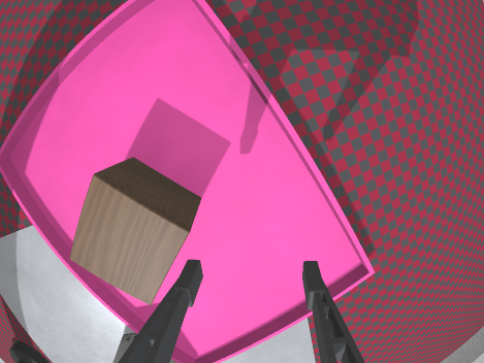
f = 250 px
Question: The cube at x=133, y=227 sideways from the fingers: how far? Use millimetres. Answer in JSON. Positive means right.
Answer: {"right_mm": -65}

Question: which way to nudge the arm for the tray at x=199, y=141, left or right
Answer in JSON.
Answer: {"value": "left"}

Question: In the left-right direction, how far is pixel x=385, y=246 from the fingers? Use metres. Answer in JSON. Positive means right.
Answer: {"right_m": 0.127}

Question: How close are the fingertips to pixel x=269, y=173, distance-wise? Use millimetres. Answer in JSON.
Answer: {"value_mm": 90}

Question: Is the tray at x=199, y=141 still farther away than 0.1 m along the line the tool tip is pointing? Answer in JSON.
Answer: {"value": false}

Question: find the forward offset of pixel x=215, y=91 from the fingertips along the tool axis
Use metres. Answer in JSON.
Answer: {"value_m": 0.083}

